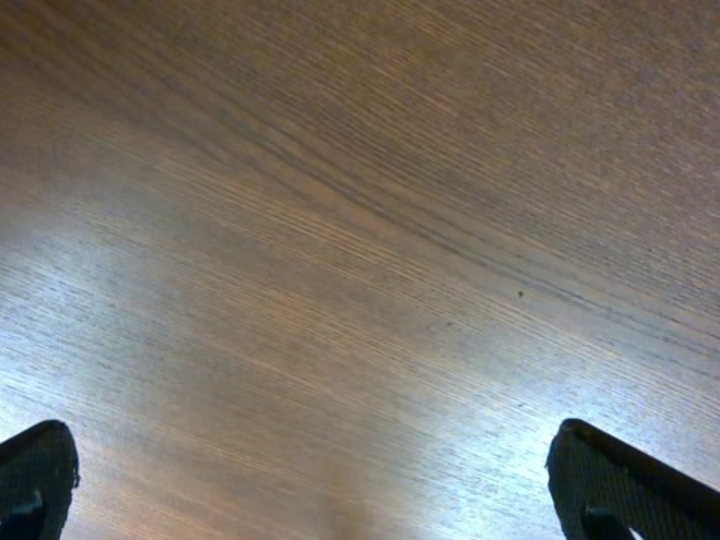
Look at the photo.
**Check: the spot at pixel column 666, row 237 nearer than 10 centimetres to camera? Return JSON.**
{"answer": false}

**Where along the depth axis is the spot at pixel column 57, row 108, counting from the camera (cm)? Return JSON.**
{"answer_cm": 22.3}

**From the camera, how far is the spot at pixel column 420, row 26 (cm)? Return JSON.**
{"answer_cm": 21.0}

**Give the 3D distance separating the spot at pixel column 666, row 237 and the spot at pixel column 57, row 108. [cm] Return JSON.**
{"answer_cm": 30.0}

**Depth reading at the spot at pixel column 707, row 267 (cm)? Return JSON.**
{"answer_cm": 24.9}

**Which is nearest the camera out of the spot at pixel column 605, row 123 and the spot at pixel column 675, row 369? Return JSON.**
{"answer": "spot at pixel column 605, row 123"}

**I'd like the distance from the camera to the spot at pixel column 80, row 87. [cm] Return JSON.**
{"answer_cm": 22.0}

